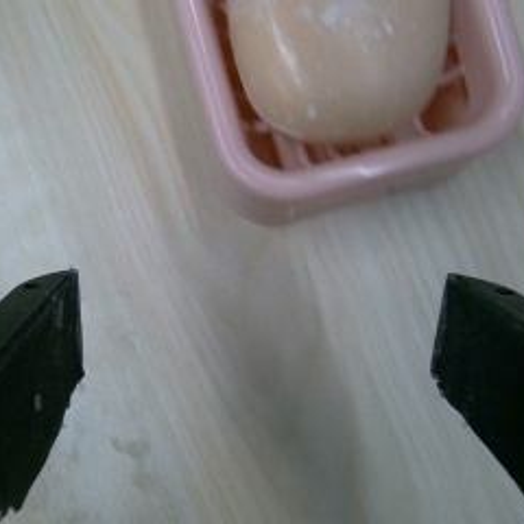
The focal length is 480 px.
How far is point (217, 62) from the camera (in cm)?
12.4
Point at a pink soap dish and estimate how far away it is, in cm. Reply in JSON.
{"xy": [291, 180], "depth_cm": 12.1}
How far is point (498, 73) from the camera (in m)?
0.123
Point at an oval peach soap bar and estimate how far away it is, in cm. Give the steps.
Position in the image: (339, 60)
Endpoints: (239, 70), (439, 70)
Apparent span = 439 - 239 = 200 px
Real span: about 5.0 cm
Distance from the camera = focal length * real span / apparent span = 480 * 5.0 / 200 = 12.0 cm
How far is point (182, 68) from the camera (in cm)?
15.8
